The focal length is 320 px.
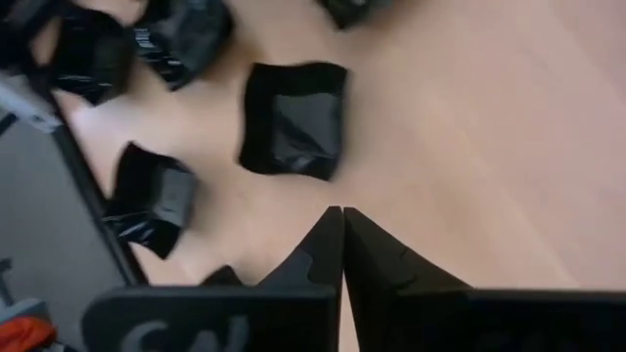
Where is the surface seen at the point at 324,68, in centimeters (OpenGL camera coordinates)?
(0.9, 8.5, -25.0)

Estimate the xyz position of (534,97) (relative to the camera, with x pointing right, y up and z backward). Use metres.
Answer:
(0.162, 0.058, -0.229)

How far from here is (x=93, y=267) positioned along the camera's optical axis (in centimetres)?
35.5

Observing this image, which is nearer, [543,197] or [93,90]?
[543,197]

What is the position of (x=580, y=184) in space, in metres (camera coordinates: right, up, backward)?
(0.188, -0.006, -0.221)

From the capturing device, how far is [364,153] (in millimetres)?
264

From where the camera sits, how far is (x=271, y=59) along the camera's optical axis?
29.0 cm

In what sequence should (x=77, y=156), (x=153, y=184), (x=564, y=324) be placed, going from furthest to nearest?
(x=77, y=156), (x=153, y=184), (x=564, y=324)

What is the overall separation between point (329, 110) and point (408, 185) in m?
0.088

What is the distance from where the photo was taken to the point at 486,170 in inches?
9.36

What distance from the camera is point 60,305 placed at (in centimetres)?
37.4

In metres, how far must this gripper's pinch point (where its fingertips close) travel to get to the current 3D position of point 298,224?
0.173

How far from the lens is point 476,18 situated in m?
0.241

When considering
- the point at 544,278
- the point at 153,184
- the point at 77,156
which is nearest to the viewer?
the point at 544,278

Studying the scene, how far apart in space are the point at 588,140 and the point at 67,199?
50.2cm

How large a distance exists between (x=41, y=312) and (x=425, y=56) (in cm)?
50.9

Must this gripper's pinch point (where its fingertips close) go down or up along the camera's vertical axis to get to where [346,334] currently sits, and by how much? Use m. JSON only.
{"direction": "down", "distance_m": 0.115}

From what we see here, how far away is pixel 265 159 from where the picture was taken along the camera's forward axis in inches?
10.95

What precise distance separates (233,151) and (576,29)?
0.284 metres

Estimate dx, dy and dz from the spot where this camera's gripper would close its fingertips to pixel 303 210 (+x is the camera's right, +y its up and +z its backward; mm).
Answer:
(-18, -11, -169)

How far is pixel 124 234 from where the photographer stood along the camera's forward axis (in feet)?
0.999

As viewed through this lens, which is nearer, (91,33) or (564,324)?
(564,324)

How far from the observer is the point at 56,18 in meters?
0.363

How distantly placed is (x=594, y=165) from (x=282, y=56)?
25.4 centimetres

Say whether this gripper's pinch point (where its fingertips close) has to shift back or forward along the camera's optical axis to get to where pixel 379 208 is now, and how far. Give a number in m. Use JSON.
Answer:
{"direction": "forward", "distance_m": 0.151}

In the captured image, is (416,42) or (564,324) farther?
(416,42)

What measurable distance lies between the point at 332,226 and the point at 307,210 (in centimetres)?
19.0
